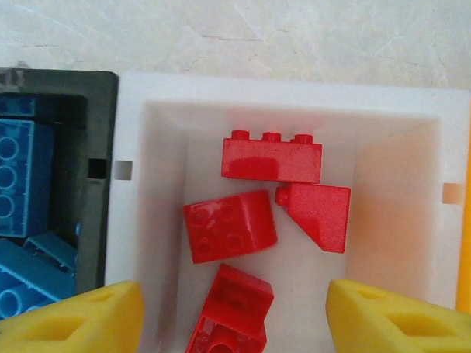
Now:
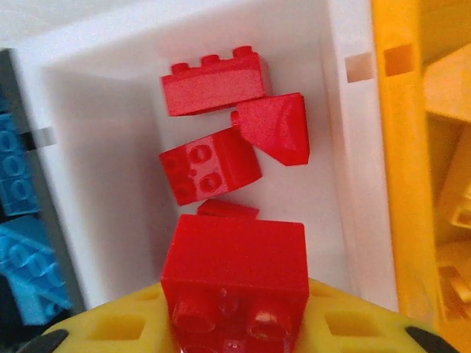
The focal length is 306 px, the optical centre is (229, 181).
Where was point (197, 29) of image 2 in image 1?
[308, 117]
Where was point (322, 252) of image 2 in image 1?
[318, 336]
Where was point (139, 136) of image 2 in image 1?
[176, 184]
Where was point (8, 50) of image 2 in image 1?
[114, 76]
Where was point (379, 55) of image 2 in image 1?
[469, 188]
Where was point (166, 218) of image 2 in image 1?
[175, 274]
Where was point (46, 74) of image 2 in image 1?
[147, 110]
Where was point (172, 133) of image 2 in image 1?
[200, 187]
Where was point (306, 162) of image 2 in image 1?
[341, 251]
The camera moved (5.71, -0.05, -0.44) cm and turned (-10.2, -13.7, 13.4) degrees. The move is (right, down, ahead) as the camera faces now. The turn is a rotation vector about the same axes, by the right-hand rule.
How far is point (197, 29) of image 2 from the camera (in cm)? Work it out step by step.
In image 1: (308, 117)
Lens distortion: small
Without the rotation = (308, 117) rotated by (10.2, 13.7, -13.4) degrees = (373, 19)
Parallax in x = 373 − 197 = 176 px
Pixels from centre = 373 − 229 = 144 px
Depth = (focal length × move right − pixels from centre × move ahead) ÷ parallax = (306 × 5.71 − 144 × (-0.44)) ÷ 176 = (1747.26 − (-63.36)) ÷ 176 = 1810.62 ÷ 176 = 10.3 cm
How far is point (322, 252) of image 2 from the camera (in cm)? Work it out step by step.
In image 1: (318, 336)
Lens distortion: small
Without the rotation = (318, 336) rotated by (10.2, 13.7, -13.4) degrees = (425, 252)
Parallax in x = 425 − 322 = 103 px
Pixels from centre = 425 − 229 = 196 px
Depth = (focal length × move right − pixels from centre × move ahead) ÷ parallax = (306 × 5.71 − 196 × (-0.44)) ÷ 103 = (1747.26 − (-86.24)) ÷ 103 = 1833.5 ÷ 103 = 17.8 cm
